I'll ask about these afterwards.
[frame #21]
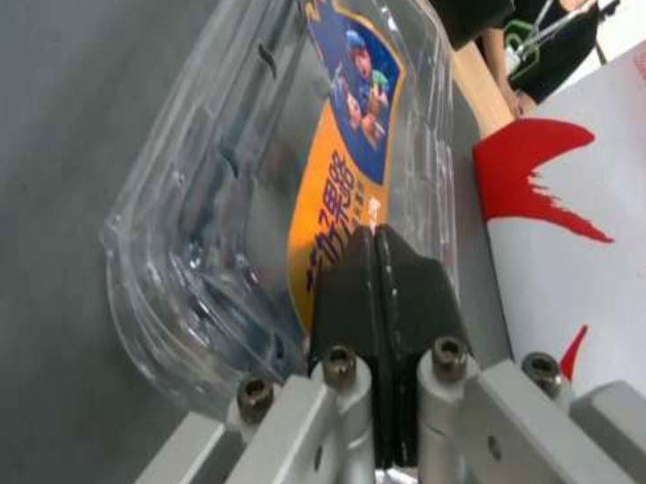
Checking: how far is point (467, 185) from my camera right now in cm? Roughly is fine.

37

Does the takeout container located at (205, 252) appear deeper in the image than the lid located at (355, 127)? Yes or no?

no

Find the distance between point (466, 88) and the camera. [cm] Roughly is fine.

51

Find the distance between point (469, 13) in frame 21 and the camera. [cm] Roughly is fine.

49

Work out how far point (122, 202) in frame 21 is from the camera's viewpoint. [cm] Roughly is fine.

11

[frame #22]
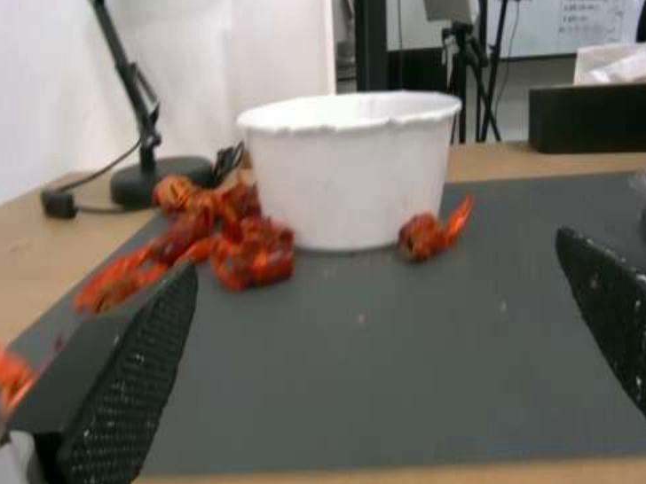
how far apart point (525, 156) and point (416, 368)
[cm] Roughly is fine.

50

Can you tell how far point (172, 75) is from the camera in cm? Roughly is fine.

74

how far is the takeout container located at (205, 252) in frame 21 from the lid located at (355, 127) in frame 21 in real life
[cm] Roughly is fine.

7

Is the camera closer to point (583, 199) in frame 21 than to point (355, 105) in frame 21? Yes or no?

no

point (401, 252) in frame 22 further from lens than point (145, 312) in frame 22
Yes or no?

yes

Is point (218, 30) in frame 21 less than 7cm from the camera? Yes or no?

no

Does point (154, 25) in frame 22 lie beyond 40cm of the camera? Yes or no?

yes

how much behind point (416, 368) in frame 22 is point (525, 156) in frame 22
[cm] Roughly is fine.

40

